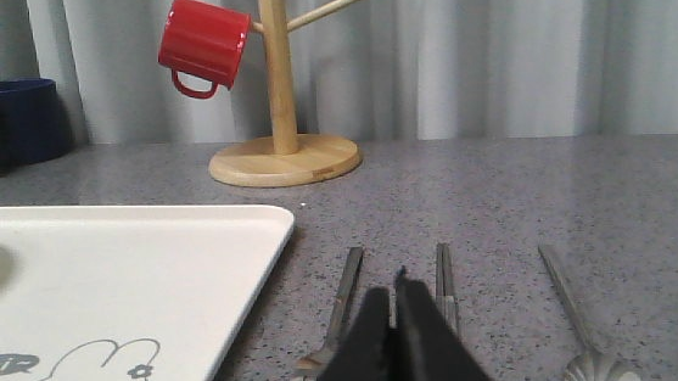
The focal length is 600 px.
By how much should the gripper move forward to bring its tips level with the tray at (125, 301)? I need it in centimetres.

20.5 centimetres

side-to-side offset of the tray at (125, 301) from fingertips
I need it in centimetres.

15.7 centimetres left

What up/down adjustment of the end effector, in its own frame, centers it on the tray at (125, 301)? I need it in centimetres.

12.8 centimetres down

